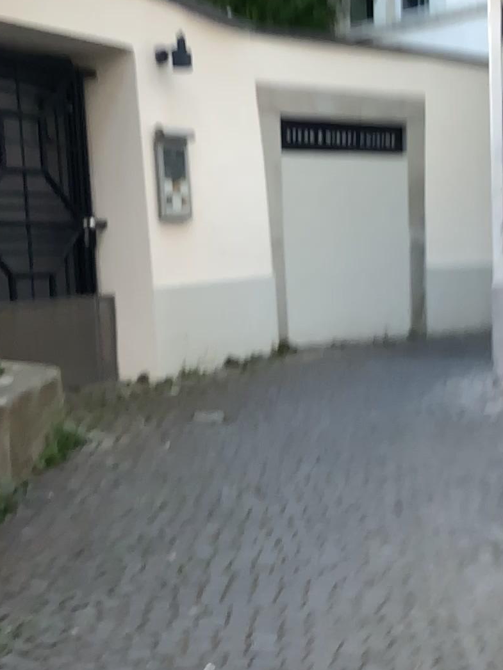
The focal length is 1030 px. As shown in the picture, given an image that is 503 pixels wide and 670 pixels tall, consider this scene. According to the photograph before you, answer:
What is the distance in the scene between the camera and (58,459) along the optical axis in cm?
491

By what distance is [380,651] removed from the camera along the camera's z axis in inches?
111

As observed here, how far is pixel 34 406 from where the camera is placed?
186 inches

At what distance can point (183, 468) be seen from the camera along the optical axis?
15.5 feet

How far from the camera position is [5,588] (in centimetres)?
332

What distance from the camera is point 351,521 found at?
396 centimetres

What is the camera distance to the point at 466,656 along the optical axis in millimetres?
2798

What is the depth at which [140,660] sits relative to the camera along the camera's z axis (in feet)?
9.13
